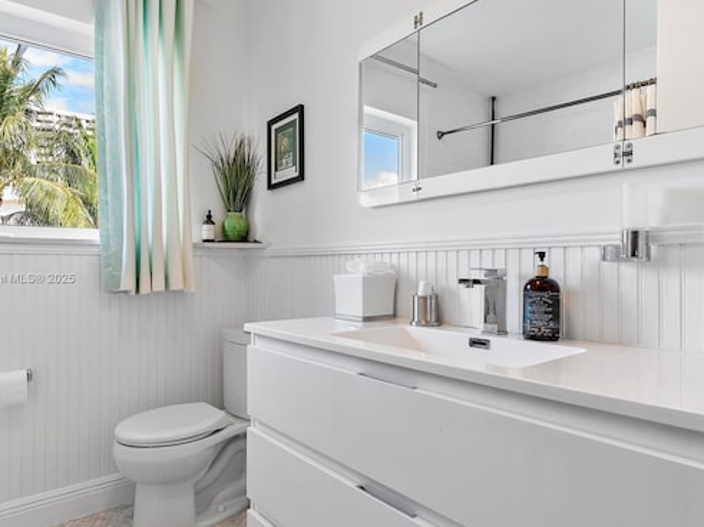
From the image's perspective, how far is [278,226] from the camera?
2.27 meters

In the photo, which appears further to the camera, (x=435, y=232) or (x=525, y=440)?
(x=435, y=232)

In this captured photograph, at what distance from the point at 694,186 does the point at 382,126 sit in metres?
0.98

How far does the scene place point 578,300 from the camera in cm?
117

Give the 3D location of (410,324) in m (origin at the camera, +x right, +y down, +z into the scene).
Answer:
(0.18, 0.19, 1.45)

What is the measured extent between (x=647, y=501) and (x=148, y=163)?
6.72 feet

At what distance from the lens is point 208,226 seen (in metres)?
2.29

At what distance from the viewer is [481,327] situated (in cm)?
129

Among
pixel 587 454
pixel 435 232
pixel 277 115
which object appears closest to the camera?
pixel 587 454

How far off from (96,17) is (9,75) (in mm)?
424

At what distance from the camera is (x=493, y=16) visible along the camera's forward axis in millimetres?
1362

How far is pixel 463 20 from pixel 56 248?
67.7 inches

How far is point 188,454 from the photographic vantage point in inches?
67.1

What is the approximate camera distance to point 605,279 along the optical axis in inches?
44.1

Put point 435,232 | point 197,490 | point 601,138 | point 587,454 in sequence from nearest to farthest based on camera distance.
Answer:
point 587,454
point 601,138
point 435,232
point 197,490

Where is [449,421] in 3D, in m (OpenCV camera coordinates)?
(0.17, 0.28, 0.83)

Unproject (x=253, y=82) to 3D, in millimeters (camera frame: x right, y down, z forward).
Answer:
(-509, -929, 2491)

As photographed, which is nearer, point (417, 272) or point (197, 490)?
point (417, 272)

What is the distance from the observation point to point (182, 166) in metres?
2.15

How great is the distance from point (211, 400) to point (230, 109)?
4.83 ft

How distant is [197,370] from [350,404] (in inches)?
57.5

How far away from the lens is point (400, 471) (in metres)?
0.92

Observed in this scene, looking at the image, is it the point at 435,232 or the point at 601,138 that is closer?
the point at 601,138
